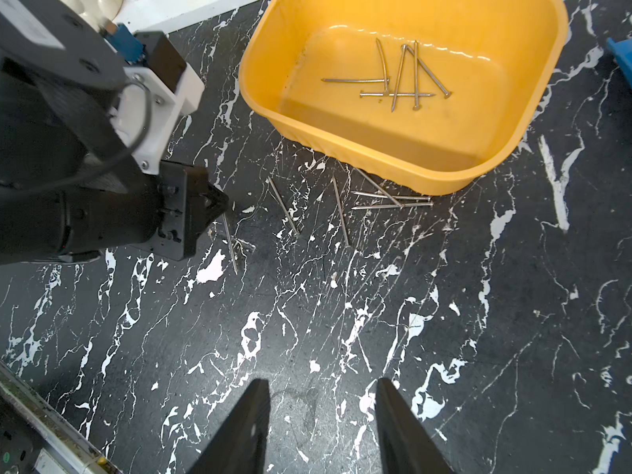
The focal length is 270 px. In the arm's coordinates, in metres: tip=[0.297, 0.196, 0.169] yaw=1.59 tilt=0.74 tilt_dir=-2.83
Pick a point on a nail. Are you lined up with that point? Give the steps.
Nail: pixel (386, 191)
Going straight down, the gripper lands at: (365, 342)
Gap right in the picture ≈ 0.025 m
Gap up in the picture ≈ 0.132 m
Picture right, in the arm's axes = (cos(yaw), sin(yaw)) = (cos(1.59), sin(1.59)) = (-0.019, 1.000)
Picture up, in the arm's axes = (-sin(yaw), cos(yaw)) = (-1.000, -0.019)
Move = gap right × picture right + gap up × picture up = 0.025 × (-0.019, 1.000) + 0.132 × (-1.000, -0.019) = (-0.132, 0.022) m
Target = tip + move = (0.297, 0.196) + (-0.132, 0.022) = (0.165, 0.218) m
Length of the move = √((-0.132)² + 0.022²) = 0.134 m
Lined up (within 0.02 m)? 0.134 ≥ 0.02, so no
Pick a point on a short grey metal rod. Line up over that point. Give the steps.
Short grey metal rod: pixel (268, 178)
Going straight down, the gripper lands at: (365, 342)
Gap right in the picture ≈ -0.104 m
Gap up in the picture ≈ 0.159 m
Picture right, in the arm's axes = (cos(yaw), sin(yaw)) = (cos(1.59), sin(1.59)) = (-0.019, 1.000)
Picture up, in the arm's axes = (-sin(yaw), cos(yaw)) = (-1.000, -0.019)
Move = gap right × picture right + gap up × picture up = -0.104 × (-0.019, 1.000) + 0.159 × (-1.000, -0.019) = (-0.157, -0.107) m
Target = tip + move = (0.297, 0.196) + (-0.157, -0.107) = (0.140, 0.089) m
Length of the move = √((-0.157)² + (-0.107)²) = 0.190 m
Lined up before moving (within 0.02 m)? 0.190 ≥ 0.02, so no
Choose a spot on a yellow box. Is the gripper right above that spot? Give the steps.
Yellow box: pixel (491, 45)
Going straight down, the gripper lands at: (365, 342)
Gap right in the picture ≈ 0.125 m
Gap up in the picture ≈ 0.247 m
Picture right, in the arm's axes = (cos(yaw), sin(yaw)) = (cos(1.59), sin(1.59)) = (-0.019, 1.000)
Picture up, in the arm's axes = (-sin(yaw), cos(yaw)) = (-1.000, -0.019)
Move = gap right × picture right + gap up × picture up = 0.125 × (-0.019, 1.000) + 0.247 × (-1.000, -0.019) = (-0.249, 0.120) m
Target = tip + move = (0.297, 0.196) + (-0.249, 0.120) = (0.048, 0.316) m
Length of the move = √((-0.249)² + 0.120²) = 0.276 m
Lined up (within 0.02 m)? 0.276 ≥ 0.02, so no
